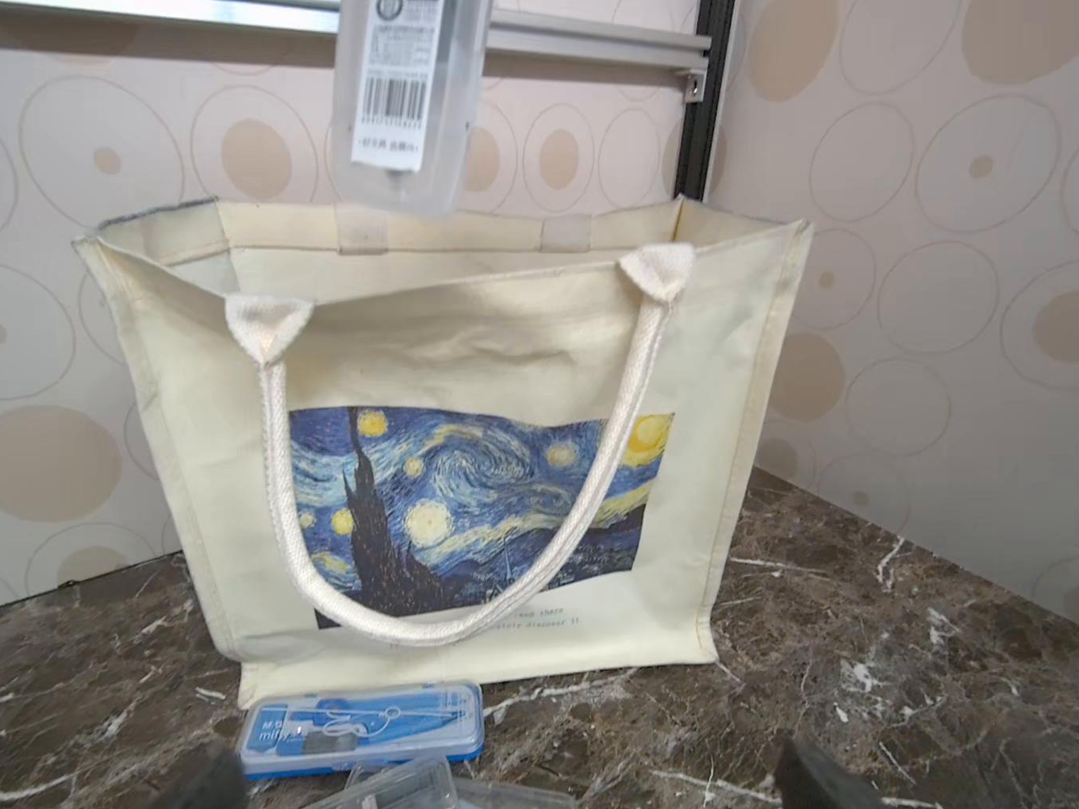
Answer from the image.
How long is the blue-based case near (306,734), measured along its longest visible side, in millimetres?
around 156 millimetres
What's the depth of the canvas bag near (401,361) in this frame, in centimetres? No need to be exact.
around 28 centimetres
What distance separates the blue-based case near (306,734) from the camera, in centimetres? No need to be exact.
around 35 centimetres
